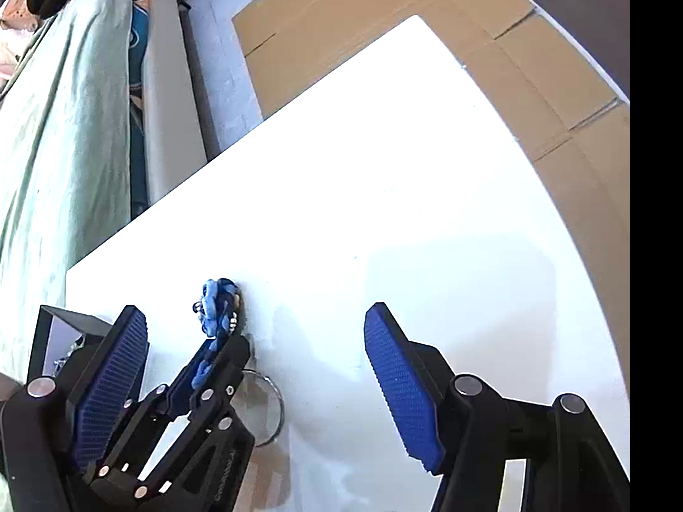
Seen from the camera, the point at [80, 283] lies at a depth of 14.8 inches.
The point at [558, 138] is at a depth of 22.0 inches.
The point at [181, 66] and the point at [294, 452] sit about 41.7 inches from each other.
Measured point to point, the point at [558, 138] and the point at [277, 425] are 25.0 inches apart.
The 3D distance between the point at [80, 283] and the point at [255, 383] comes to 10.5 inches.
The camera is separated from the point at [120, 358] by 3.6 inches.
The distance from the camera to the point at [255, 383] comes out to 9.1 inches.
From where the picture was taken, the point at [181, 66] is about 37.8 inches away.
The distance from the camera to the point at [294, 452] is 8.1 inches.
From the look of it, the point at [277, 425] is 8.6 inches from the camera.
